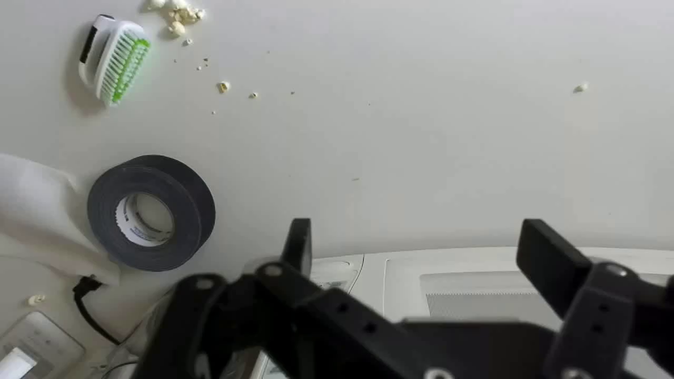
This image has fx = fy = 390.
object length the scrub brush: 0.097 m
